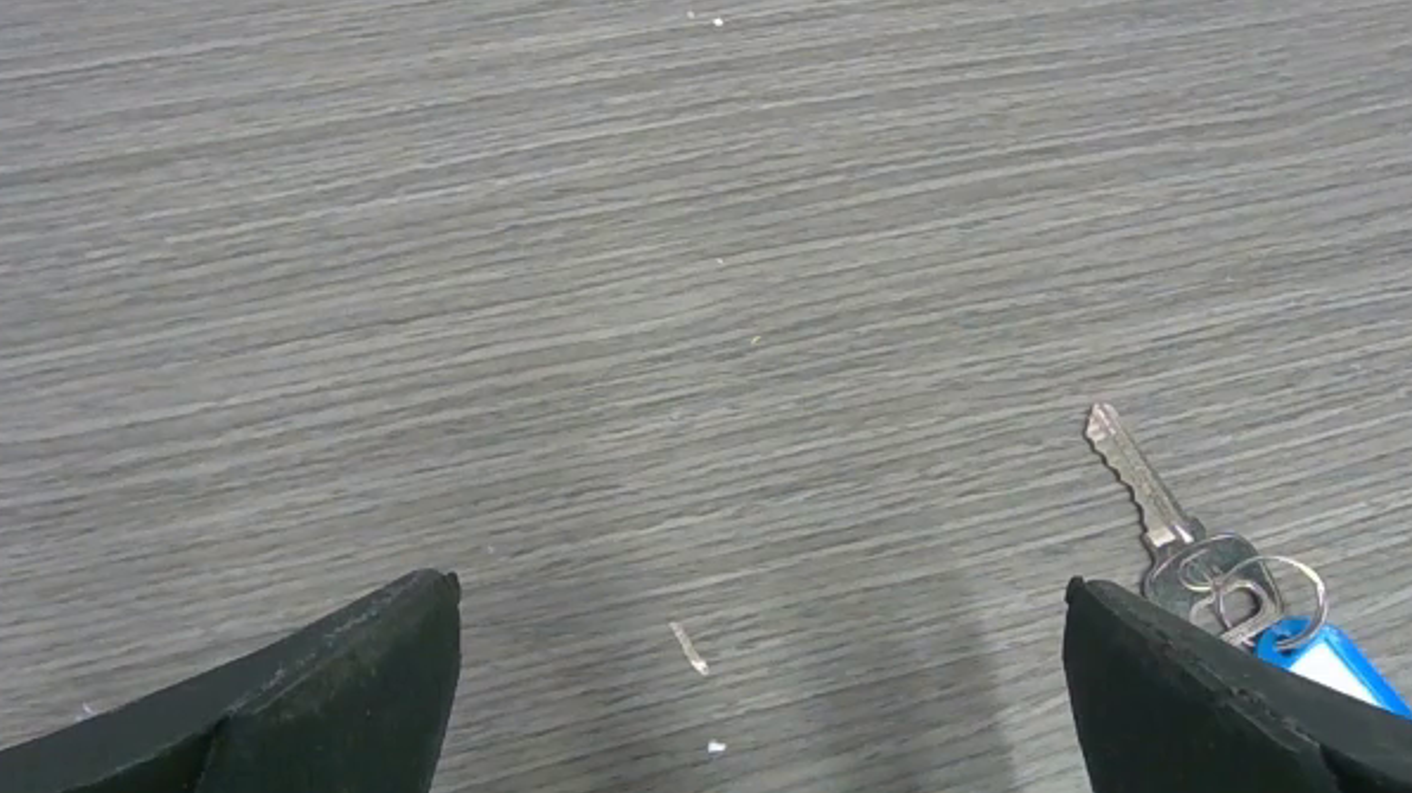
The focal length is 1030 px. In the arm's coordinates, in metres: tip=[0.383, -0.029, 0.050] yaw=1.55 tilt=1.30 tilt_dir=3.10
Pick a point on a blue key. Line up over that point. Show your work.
Blue key: pixel (1218, 571)
Where the gripper would land: (752, 658)
Error right in the image ≈ 0.088 m
Error up in the image ≈ 0.018 m
Image right, in the arm's axes = (cos(yaw), sin(yaw)) = (cos(1.55), sin(1.55)) = (0.021, 1.000)
Image up, in the arm's axes = (-sin(yaw), cos(yaw)) = (-1.000, 0.021)
Move = error right × image right + error up × image up = 0.088 × (0.021, 1.000) + 0.018 × (-1.000, 0.021) = (-0.016, 0.088) m
New position = tip + move = (0.383, -0.029) + (-0.016, 0.088) = (0.367, 0.059) m
Length of the move = √((-0.016)² + 0.088²) = 0.089 m
Lined up already (within 0.02 m)? 0.089 ≥ 0.02, so no
